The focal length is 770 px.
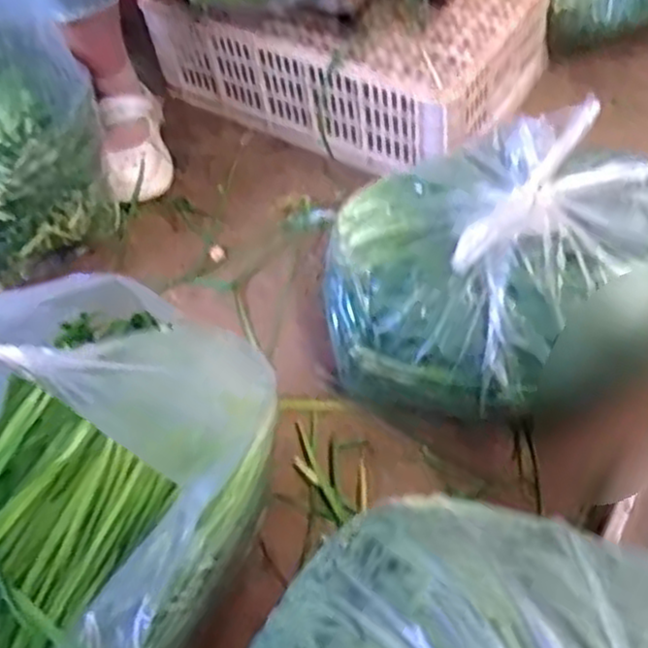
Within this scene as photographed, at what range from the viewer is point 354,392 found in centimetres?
93.2

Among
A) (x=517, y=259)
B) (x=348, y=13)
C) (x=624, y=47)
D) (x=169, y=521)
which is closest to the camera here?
(x=169, y=521)

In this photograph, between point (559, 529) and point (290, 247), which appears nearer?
point (559, 529)

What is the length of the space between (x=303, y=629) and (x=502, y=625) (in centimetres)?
12.1

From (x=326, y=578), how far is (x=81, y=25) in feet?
2.948

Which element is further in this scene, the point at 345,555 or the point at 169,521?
the point at 169,521

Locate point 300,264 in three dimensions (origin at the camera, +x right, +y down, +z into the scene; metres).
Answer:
(-0.031, -0.087, 1.089)

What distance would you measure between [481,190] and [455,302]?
0.160m

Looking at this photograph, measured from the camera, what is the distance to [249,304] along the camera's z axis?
104.8 centimetres

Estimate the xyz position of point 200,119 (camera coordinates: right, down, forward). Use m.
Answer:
(-0.202, -0.341, 1.265)

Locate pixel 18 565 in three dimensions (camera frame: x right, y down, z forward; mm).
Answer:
(-219, 172, 595)

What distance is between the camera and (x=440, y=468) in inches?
35.21

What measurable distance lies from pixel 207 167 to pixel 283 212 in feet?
0.579

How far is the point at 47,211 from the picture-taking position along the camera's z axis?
0.999m

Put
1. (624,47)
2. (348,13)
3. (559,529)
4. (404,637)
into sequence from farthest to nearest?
(624,47), (348,13), (559,529), (404,637)

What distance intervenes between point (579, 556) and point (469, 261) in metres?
0.386

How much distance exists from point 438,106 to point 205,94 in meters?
0.432

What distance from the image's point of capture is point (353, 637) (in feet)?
1.507

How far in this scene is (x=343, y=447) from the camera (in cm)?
91.4

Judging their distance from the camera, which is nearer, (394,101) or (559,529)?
(559,529)

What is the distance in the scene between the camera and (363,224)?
0.915 metres

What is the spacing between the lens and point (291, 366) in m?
1.006

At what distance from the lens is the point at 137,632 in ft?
1.708
